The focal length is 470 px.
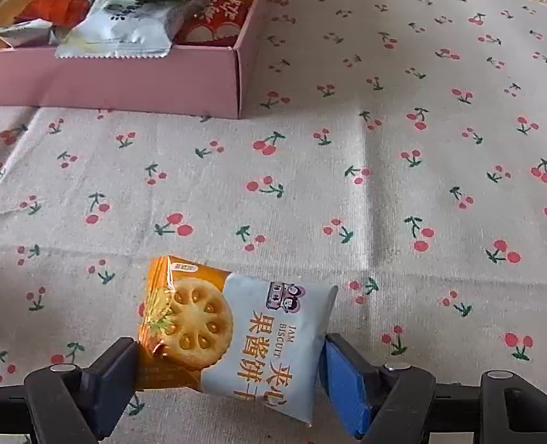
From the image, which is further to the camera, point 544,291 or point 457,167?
point 457,167

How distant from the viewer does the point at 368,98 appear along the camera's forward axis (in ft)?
0.83

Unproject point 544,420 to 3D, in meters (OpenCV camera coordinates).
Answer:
(0.051, 0.036, 0.071)

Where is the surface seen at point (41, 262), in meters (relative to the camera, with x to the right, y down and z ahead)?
(-0.104, 0.018, 0.193)

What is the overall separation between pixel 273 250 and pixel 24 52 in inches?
6.83

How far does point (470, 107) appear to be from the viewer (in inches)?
9.95

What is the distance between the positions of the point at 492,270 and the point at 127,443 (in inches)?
6.40

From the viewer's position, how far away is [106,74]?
0.756ft

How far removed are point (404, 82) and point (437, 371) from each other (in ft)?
0.56

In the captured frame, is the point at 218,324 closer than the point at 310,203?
Yes

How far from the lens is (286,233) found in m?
0.20

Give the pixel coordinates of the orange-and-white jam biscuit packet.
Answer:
[235, 334]

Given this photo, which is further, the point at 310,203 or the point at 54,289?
the point at 310,203

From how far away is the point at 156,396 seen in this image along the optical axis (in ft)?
0.52

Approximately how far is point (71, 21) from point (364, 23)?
0.647 feet

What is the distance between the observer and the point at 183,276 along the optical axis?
137 mm

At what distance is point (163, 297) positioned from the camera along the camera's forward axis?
0.440ft

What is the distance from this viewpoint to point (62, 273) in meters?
0.19
